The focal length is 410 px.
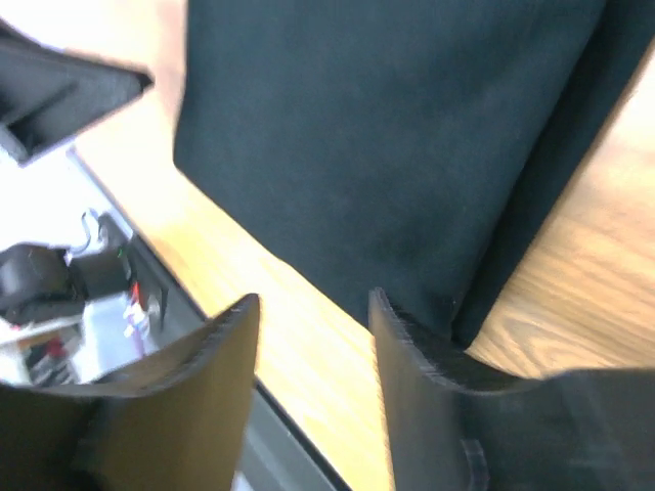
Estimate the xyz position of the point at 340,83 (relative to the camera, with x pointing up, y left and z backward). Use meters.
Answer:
(0.080, -0.005, -0.195)

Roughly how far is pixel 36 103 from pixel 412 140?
225 mm

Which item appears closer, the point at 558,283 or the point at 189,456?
the point at 189,456

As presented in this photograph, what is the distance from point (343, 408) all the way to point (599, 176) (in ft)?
0.68

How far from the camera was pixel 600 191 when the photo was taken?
139mm

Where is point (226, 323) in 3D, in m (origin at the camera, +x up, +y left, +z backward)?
(-0.020, 0.028, -0.109)

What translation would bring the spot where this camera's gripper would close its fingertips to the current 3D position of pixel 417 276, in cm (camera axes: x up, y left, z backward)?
(0.6, -4.6, -4.0)

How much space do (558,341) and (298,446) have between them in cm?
23.0

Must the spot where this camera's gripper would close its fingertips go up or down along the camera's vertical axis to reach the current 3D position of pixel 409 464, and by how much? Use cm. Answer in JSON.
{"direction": "down", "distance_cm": 2.4}

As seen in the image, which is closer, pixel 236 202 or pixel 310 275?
pixel 310 275

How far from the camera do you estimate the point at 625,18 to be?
123 mm

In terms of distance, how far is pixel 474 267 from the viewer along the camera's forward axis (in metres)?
0.17

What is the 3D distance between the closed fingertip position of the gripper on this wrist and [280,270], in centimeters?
14.4

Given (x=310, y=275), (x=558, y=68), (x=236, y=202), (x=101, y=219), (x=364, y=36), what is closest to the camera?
(x=558, y=68)

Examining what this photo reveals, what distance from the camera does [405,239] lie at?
0.617ft

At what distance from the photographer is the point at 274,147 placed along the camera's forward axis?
0.24m

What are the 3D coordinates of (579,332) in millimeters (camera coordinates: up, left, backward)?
(-32, -96, -154)

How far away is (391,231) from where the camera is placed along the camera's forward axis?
19.2 cm

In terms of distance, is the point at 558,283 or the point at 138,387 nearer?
the point at 138,387

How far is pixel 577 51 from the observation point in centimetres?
12.2

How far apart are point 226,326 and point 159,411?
0.147 ft

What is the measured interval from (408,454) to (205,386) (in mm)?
44

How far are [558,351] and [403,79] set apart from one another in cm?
12.8

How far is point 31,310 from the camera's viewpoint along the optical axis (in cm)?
41.9

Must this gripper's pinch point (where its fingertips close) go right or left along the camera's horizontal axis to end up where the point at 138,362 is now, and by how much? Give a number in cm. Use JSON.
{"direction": "left", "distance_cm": 3.5}

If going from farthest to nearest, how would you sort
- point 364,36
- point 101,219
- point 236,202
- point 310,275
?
point 101,219 → point 236,202 → point 310,275 → point 364,36

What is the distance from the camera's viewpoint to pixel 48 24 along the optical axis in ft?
1.83
